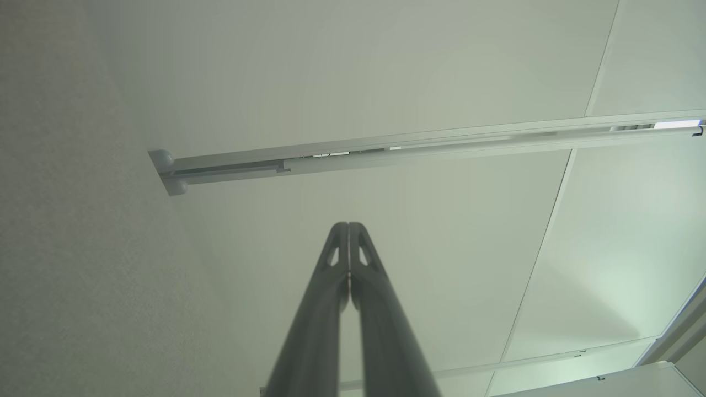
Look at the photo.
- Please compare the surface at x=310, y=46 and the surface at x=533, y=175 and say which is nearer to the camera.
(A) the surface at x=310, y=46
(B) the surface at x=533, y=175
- (A) the surface at x=310, y=46
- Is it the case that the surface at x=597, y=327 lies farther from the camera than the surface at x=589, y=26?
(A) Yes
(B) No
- (A) Yes
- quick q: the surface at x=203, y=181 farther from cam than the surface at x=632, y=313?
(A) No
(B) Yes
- (A) No
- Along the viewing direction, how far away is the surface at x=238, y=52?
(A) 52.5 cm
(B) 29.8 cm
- (A) 52.5 cm
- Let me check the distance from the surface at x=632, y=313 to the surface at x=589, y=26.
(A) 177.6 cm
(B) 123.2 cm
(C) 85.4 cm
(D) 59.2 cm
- (B) 123.2 cm
